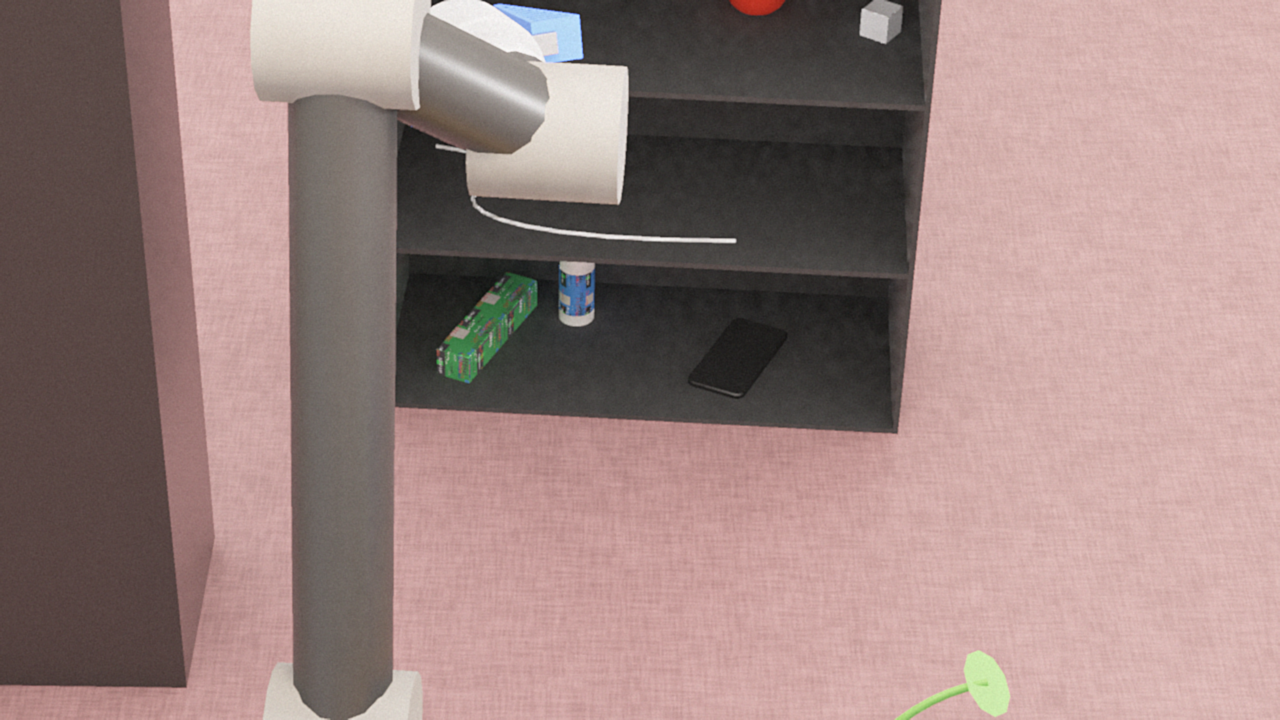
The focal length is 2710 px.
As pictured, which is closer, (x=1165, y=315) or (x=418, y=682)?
(x=418, y=682)

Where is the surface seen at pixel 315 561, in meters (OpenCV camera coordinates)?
(-0.177, 0.110, 1.477)

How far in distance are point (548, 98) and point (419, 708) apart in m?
0.373

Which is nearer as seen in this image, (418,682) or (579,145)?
(579,145)

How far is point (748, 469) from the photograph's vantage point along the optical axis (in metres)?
3.310

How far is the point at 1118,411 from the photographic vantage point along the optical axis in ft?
11.241

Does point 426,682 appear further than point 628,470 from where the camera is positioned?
No

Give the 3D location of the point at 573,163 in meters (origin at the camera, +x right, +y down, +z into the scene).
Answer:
(-0.035, -0.104, 1.438)

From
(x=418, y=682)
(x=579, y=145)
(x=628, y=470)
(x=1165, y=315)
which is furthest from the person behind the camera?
(x=1165, y=315)

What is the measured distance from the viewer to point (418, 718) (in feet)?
5.132

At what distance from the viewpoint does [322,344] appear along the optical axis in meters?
1.426

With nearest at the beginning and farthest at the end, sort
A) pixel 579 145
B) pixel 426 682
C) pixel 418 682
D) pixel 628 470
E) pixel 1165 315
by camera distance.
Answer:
pixel 579 145 → pixel 418 682 → pixel 426 682 → pixel 628 470 → pixel 1165 315

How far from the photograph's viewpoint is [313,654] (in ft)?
4.922

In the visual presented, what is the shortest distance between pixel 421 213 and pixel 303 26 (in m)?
1.967

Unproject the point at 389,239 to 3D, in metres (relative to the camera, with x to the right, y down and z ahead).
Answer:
(-0.131, -0.063, 1.420)

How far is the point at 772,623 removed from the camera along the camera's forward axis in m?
3.079

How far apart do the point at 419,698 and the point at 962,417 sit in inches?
75.75

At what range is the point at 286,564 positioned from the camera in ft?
10.306

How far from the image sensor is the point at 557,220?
3313 millimetres

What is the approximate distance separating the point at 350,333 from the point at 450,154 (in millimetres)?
2026

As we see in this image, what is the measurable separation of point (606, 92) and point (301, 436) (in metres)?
0.247

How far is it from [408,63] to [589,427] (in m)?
2.029

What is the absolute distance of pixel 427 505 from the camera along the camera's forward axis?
3.237m
